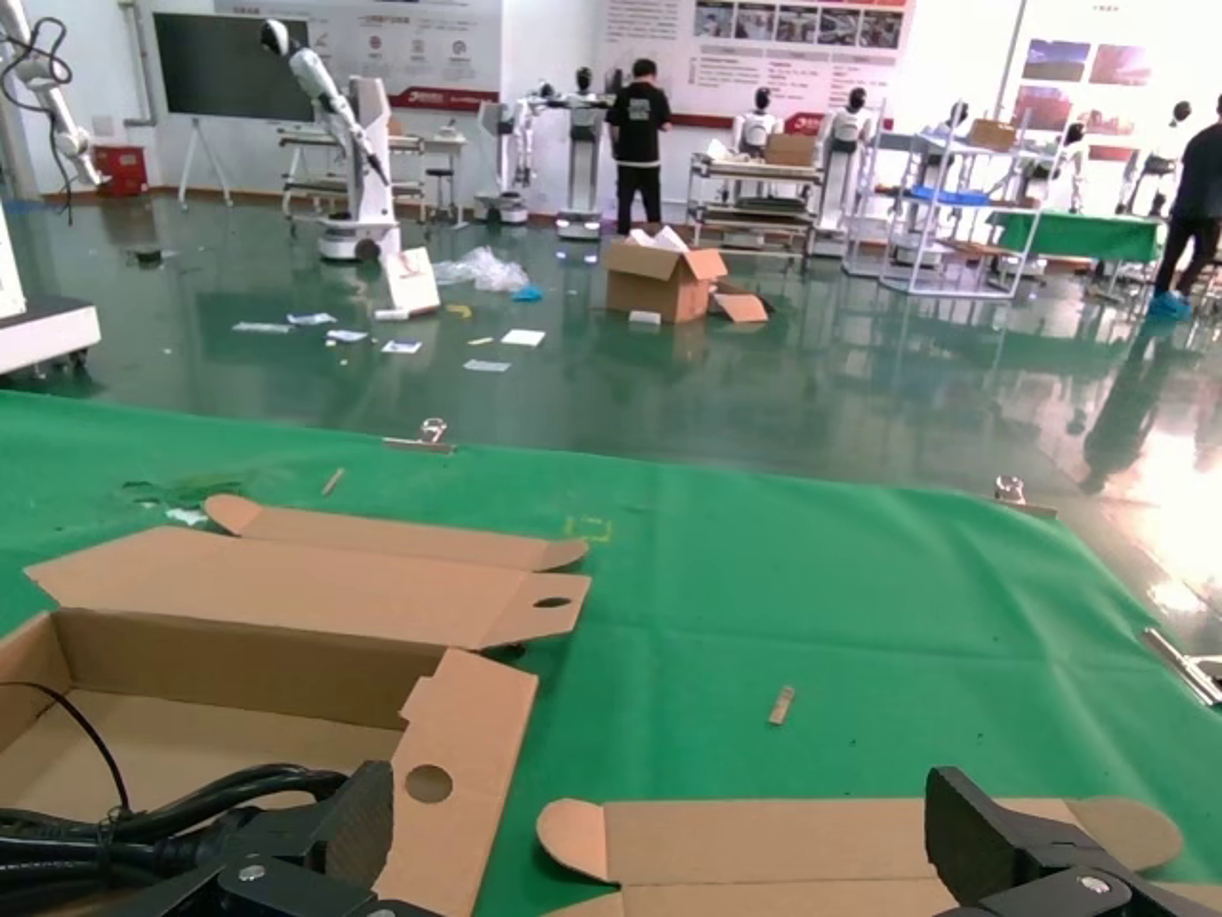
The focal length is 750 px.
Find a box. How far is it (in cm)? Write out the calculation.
Position in the image: (663, 281)
Edge pixels: (607, 277), (710, 288)
Size in the image = √((710 - 607)² + (288 - 277)²) = 104 px
True size ≈ 56.8 cm
Depth = focal length × true size / size in the image = 750 × 56.8 / 104 = 409.6 cm
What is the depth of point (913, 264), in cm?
498.6
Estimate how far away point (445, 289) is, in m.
4.315
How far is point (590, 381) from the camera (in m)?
3.213
